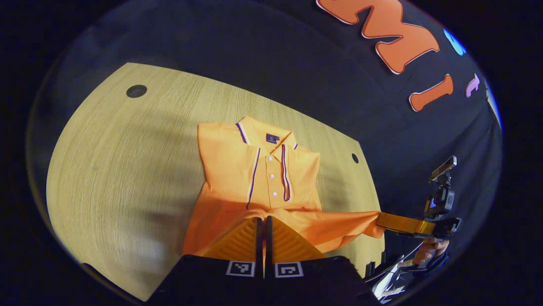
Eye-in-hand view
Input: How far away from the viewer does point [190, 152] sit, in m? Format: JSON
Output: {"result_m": 0.305}
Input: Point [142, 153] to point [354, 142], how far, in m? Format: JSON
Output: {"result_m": 0.912}
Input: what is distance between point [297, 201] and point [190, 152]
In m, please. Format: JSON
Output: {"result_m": 0.285}
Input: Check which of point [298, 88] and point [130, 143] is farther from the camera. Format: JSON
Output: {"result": "point [298, 88]"}
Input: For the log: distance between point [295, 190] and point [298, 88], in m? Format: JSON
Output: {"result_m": 0.392}
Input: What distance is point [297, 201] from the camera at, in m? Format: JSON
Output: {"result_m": 0.375}
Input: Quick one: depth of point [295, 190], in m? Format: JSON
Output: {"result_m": 0.391}
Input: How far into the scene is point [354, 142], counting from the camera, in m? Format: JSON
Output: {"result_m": 0.795}
